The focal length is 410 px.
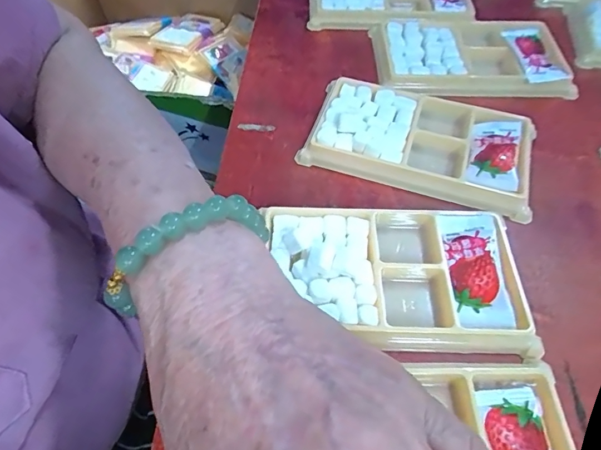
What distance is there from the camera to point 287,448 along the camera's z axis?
10.2 centimetres

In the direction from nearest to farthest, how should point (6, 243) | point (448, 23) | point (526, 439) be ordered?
point (526, 439)
point (6, 243)
point (448, 23)

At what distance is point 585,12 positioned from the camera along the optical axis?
342 mm

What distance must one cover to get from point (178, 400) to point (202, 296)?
0.107 ft

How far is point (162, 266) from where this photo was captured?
14.4 centimetres

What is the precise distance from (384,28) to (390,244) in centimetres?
19.0

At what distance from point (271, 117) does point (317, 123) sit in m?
0.036

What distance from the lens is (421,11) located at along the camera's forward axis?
34.6cm

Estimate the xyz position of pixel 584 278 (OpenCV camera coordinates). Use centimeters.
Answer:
(14.9, 2.8, 22.4)

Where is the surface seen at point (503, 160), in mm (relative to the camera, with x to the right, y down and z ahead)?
(117, -37, 245)

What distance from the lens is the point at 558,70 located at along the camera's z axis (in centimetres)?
29.9

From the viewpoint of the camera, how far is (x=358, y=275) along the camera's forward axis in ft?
0.673

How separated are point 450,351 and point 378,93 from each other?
171 millimetres

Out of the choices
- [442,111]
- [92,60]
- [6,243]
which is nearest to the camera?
[6,243]

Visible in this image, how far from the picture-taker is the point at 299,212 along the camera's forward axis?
0.226 meters

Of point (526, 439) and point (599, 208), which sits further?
point (599, 208)

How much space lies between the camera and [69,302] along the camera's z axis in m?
0.222

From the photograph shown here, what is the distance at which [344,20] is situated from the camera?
34.0 cm

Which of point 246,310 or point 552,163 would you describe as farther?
point 552,163

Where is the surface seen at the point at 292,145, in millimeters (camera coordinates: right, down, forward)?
(-5, -52, 273)

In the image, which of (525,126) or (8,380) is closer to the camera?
(8,380)

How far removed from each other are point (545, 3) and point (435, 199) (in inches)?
10.21

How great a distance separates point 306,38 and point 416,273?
0.225 m
